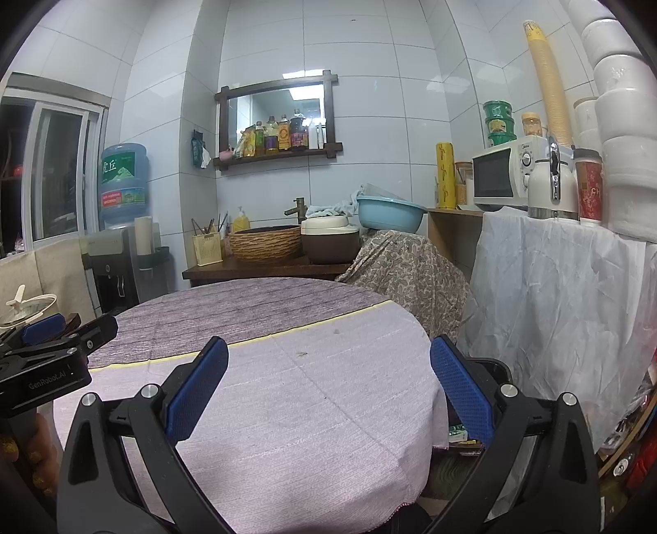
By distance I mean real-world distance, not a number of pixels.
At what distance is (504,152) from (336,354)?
0.903 meters

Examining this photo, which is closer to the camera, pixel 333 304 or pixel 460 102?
pixel 333 304

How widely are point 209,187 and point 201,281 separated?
1.905ft

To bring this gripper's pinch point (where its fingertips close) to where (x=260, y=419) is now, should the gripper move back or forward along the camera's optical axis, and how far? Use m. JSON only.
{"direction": "forward", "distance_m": 0.125}

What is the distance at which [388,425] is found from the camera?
0.238 meters

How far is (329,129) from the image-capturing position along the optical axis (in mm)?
1296

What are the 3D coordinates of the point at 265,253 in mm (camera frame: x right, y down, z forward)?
(-278, -52, 1065)

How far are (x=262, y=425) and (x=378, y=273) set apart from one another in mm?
820

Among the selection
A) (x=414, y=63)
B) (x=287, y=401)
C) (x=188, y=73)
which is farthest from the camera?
(x=414, y=63)

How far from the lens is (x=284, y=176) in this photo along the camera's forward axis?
1.391 metres

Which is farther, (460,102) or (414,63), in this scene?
(414,63)

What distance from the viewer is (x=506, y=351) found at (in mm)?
575

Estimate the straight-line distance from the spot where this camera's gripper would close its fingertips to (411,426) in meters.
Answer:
0.200

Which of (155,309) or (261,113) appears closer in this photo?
(155,309)

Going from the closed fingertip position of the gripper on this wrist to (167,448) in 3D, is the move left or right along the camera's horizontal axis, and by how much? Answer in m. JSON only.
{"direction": "left", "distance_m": 0.042}

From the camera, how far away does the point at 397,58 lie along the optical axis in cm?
117.6

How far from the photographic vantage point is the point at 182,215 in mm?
1069

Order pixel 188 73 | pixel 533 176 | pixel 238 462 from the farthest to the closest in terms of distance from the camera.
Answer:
pixel 188 73 > pixel 533 176 > pixel 238 462

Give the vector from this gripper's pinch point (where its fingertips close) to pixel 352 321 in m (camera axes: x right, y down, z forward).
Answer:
(0.045, 0.078, 0.382)

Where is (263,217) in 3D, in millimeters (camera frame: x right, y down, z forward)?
(-394, -285, 1443)

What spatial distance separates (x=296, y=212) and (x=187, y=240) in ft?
1.948

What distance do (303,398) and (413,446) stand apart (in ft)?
0.498

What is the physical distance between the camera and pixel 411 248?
3.254ft

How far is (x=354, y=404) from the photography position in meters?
0.279

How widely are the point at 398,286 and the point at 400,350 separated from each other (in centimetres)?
64.1

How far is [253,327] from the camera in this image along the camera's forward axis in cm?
49.2

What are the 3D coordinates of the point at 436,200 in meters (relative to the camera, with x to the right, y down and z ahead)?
(0.636, -0.388, 1.382)
